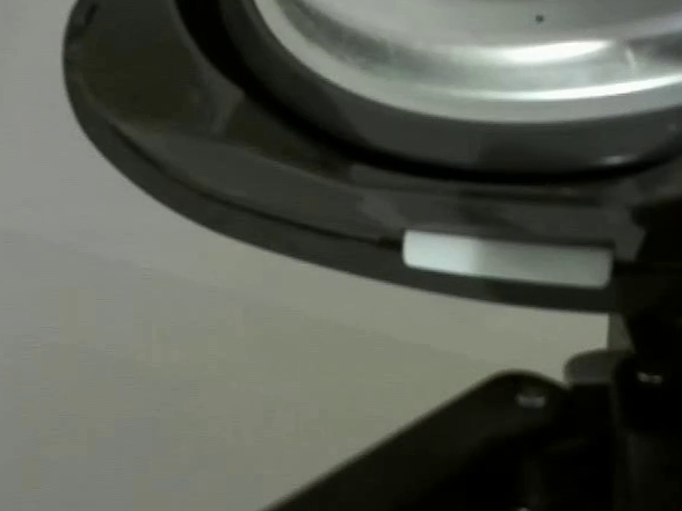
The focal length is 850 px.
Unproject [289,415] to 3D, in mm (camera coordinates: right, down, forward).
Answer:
(-33, 110, 599)

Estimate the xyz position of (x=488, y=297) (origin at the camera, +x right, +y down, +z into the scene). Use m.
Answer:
(0.027, 0.008, 0.156)

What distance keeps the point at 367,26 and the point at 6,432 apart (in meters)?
0.478

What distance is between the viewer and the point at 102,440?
0.576 metres

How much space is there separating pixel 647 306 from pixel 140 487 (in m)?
0.488

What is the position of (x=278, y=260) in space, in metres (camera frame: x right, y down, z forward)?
(-0.042, 0.003, 0.620)

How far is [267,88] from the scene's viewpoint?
0.177 metres

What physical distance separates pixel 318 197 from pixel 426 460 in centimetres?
7.3

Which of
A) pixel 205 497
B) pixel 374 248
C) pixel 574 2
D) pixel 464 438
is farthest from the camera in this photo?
pixel 205 497

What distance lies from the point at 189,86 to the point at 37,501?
451mm

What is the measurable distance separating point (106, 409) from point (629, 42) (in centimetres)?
50.5

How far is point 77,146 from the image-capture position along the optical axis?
24.11 inches

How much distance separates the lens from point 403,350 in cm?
62.1

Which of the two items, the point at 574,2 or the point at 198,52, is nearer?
the point at 574,2

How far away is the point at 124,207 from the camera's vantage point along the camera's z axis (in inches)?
23.98

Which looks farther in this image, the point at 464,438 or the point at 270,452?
the point at 270,452

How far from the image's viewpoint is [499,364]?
630 mm

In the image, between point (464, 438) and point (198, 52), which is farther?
point (198, 52)

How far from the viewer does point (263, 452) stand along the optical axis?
59.2cm

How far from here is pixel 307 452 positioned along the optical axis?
23.48 inches

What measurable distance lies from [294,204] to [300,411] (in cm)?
44.6

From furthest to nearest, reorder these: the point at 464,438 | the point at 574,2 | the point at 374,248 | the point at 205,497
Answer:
the point at 205,497 → the point at 374,248 → the point at 574,2 → the point at 464,438

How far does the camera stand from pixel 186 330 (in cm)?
60.0
